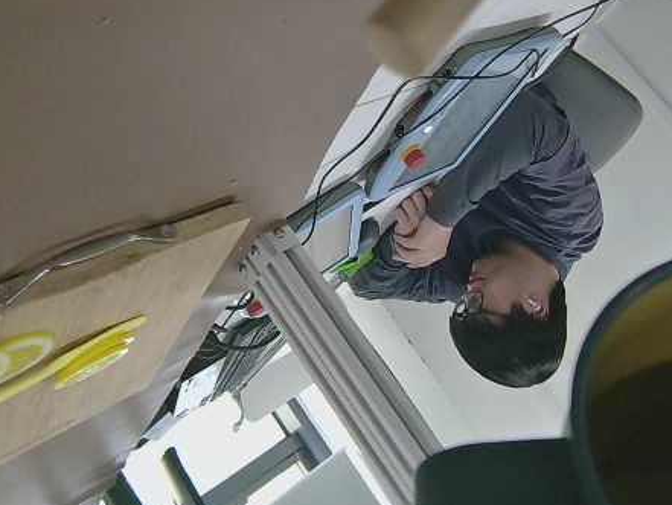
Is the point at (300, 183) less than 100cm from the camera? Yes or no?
Yes.
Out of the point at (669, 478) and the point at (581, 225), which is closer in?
The point at (669, 478).
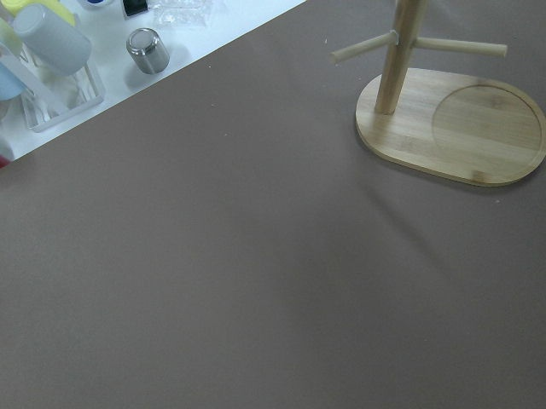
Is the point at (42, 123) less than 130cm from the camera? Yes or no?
Yes.
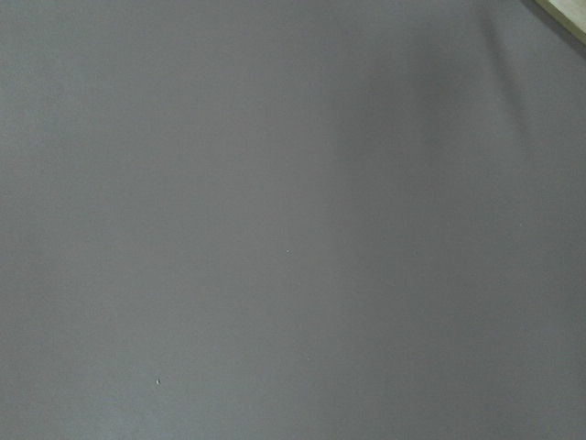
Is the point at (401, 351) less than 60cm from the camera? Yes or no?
Yes.
